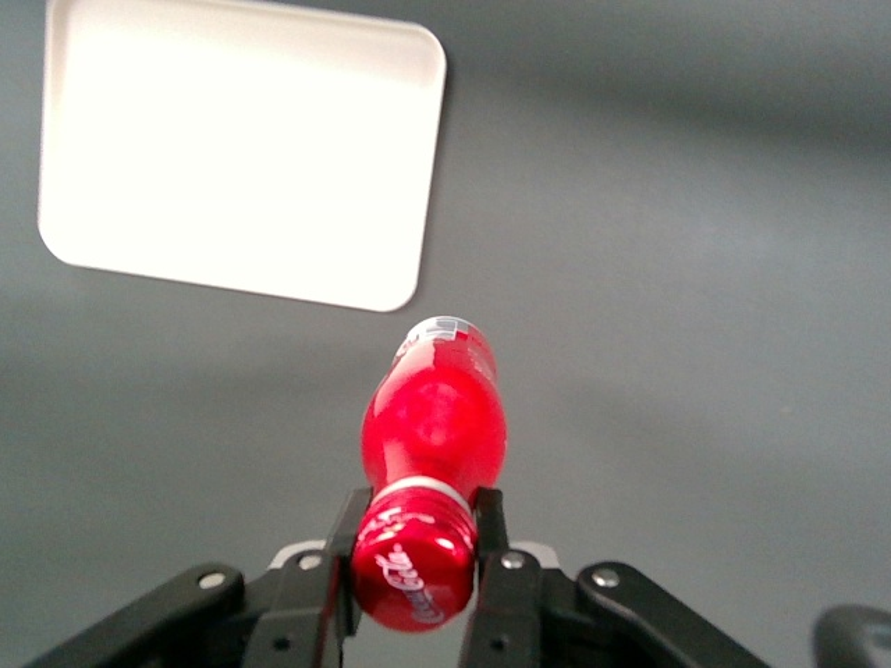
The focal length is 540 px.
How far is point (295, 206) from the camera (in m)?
0.524
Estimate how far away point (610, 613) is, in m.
0.093
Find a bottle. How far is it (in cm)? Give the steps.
Pixel: (435, 430)
Edge pixels: (364, 469), (495, 479)
Size in pixels = √((495 − 364)² + (479 − 469)²) = 131 px
Real size ≈ 4.0 cm
Depth = focal length × real size ÷ size in pixels = 540 × 4.0 ÷ 131 = 16.5 cm
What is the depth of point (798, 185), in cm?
51.1
